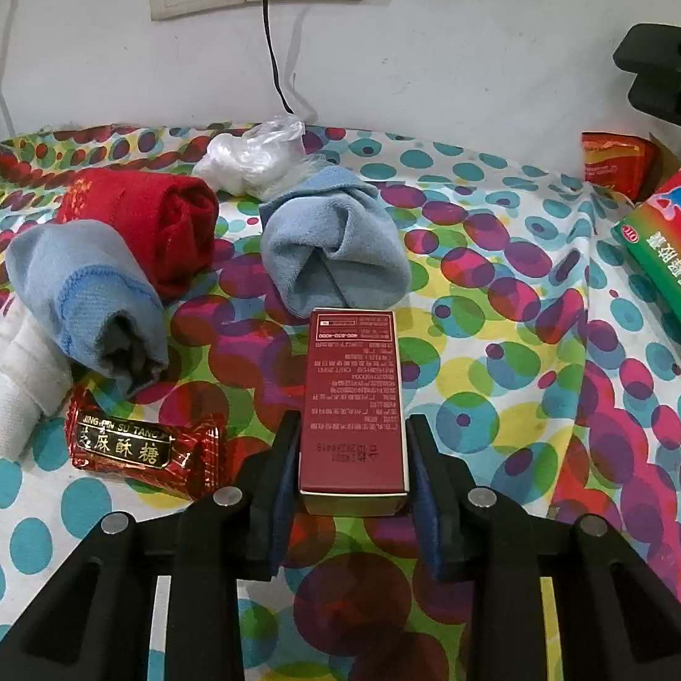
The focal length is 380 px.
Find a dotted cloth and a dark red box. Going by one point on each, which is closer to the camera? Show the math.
Dotted cloth: at (512, 403), depth ≈ 13.8 cm
Dark red box: at (352, 403), depth ≈ 10.6 cm
Compare the depths: 10.6 < 13.8
Answer: dark red box
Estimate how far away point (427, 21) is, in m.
0.203
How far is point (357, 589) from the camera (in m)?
0.096
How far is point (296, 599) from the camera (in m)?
0.093
